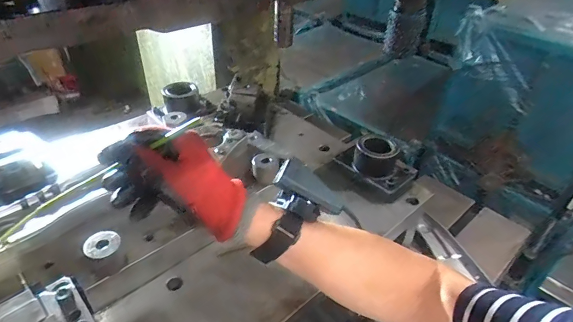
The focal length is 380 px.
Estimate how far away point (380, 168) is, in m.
0.631
